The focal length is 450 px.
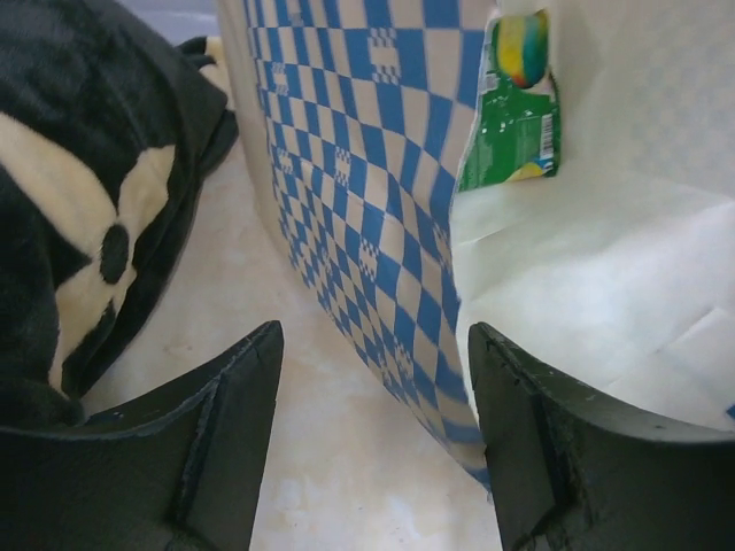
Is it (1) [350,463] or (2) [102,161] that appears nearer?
(2) [102,161]

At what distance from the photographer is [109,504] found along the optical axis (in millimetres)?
58

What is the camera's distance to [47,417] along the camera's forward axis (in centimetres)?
18.4

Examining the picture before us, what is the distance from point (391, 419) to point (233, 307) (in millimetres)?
130

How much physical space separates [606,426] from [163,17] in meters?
0.512

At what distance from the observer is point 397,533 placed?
0.838ft

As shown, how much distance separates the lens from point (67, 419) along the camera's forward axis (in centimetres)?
19.8

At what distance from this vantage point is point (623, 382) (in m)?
0.309

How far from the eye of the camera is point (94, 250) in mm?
223

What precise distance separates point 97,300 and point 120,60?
134mm

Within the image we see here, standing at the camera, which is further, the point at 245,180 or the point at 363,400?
the point at 245,180

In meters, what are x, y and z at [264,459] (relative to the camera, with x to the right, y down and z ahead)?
(-0.031, 0.052, 0.127)

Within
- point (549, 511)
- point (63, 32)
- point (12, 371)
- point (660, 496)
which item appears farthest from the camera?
point (63, 32)

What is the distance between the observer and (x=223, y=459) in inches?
3.65

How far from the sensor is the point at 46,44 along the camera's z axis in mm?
211

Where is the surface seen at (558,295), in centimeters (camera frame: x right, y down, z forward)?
(13.6, 1.4, 32.7)

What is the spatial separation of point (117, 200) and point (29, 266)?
6.6 centimetres
